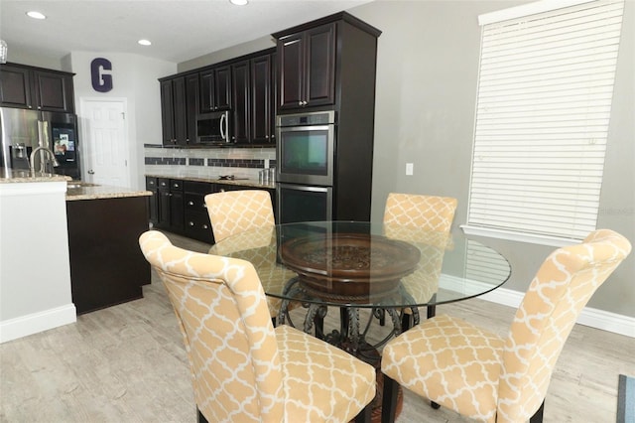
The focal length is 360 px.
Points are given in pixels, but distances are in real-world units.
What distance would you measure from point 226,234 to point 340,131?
57.5 inches

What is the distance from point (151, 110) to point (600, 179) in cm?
588

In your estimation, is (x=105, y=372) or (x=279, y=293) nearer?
(x=279, y=293)

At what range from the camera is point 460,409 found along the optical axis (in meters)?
1.11

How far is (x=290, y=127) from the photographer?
3.42m

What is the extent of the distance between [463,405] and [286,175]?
8.86 feet

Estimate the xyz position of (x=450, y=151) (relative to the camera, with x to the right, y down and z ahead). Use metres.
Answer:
(1.15, -0.52, 3.07)

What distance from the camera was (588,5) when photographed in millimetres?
2408

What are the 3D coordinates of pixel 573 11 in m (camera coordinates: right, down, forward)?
(1.77, -1.38, 2.46)

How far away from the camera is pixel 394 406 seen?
52.7 inches

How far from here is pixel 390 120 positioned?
133 inches

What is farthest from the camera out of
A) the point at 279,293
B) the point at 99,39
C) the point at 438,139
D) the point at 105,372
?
the point at 99,39

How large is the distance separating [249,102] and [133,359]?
3131 mm

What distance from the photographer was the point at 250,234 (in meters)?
2.12

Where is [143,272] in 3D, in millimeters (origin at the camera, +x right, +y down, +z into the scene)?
(-1459, 511, 2990)

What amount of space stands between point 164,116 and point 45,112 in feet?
5.05

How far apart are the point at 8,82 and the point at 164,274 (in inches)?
230

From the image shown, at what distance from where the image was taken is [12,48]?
5105 millimetres

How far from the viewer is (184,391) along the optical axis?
1.80m

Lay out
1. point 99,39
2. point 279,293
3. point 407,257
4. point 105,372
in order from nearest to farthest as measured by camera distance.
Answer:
point 279,293 → point 407,257 → point 105,372 → point 99,39

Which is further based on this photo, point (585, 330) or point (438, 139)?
point (438, 139)

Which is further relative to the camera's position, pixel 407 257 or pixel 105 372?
pixel 105 372

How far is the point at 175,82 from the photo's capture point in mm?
5395
